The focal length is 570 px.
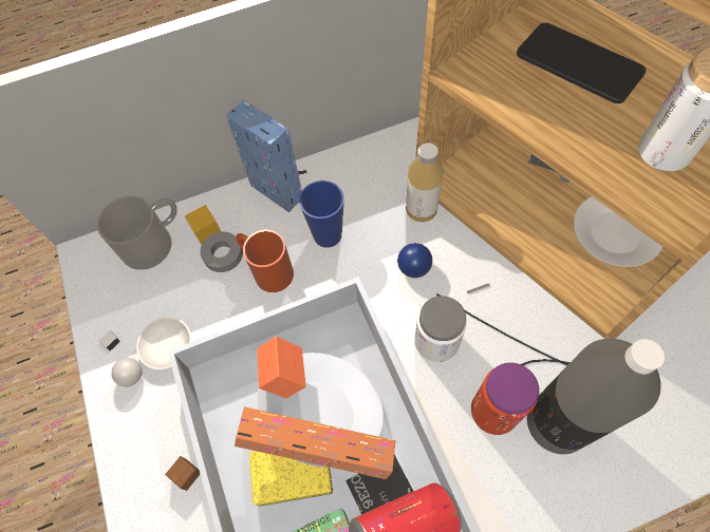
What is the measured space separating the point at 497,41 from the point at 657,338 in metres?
0.504

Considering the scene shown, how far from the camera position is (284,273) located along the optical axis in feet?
2.964

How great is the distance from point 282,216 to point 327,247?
0.337 ft

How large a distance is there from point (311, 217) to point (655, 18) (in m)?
2.097

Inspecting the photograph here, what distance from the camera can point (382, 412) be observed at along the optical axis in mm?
822

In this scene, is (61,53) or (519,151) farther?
(61,53)

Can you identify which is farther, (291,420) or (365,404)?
(365,404)

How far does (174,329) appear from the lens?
909 mm

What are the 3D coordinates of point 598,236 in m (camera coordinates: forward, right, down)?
(0.941, 0.398, -0.048)

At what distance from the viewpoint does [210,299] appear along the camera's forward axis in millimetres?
937

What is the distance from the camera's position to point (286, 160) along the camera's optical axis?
903mm

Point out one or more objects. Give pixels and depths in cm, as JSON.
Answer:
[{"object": "jar", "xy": [440, 328], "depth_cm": 78.6}, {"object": "ball", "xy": [414, 260], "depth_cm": 89.4}, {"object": "box", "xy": [315, 443], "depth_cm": 71.9}]

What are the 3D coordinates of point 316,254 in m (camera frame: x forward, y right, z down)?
(0.967, -0.066, -0.019)

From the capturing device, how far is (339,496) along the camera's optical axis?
0.788 meters

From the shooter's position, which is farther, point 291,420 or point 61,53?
point 61,53

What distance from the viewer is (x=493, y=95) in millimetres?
760

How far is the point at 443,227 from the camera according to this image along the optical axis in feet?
3.217

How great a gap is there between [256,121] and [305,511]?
1.864 ft
